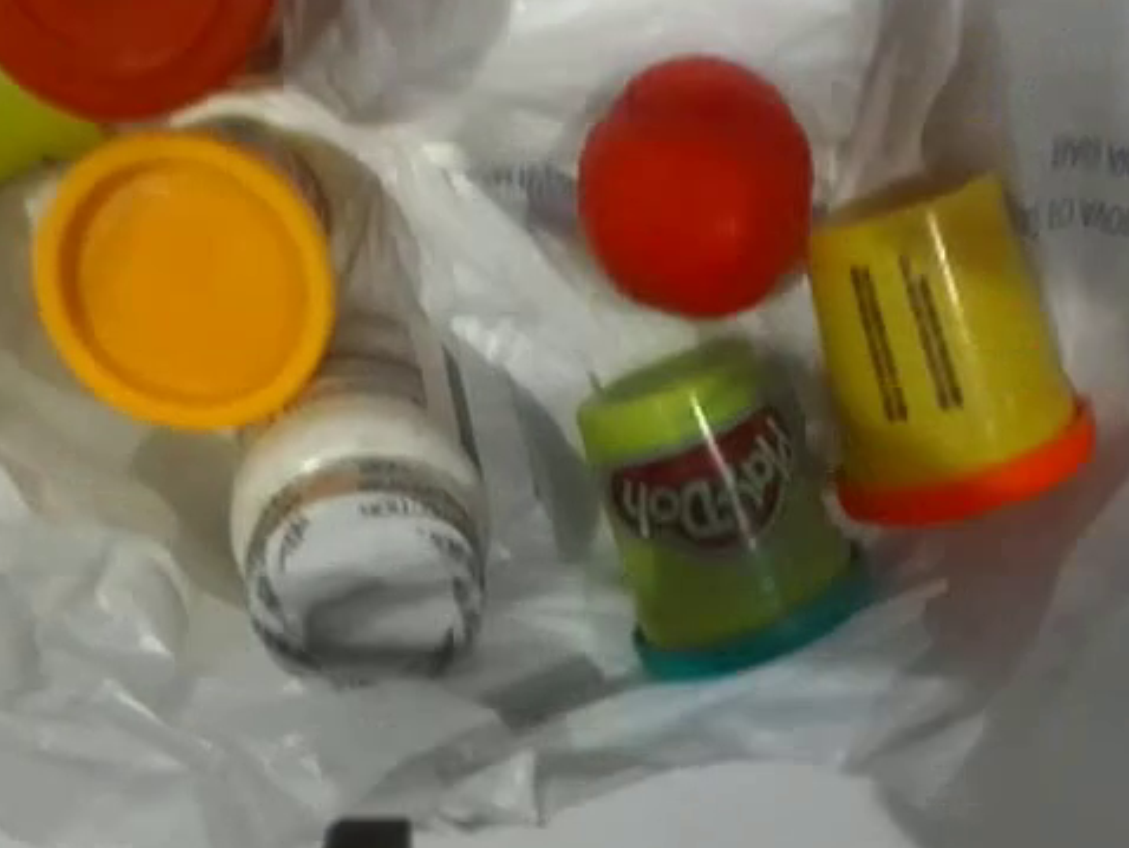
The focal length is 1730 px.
Input: What width must the gripper clear to close on the yellow cup located at column 938, row 338? Answer in mm.
Output: roughly 42 mm
Input: Camera distance of the yellow cup located at column 938, row 338? Answer in mm.
Output: roughly 318 mm
Input: As seen in the photo, which lies farther from the camera: the white bottle located at column 360, row 551 or the green-yellow can located at column 714, row 501?
Output: the green-yellow can
Input: What's the end-to-end length of the yellow cup located at column 938, row 338? Answer in mm.
Output: roughly 60 mm
Input: If I'm looking through this camera, how far away is the orange cup located at column 183, row 282? Answer in mm.
Output: roughly 299 mm
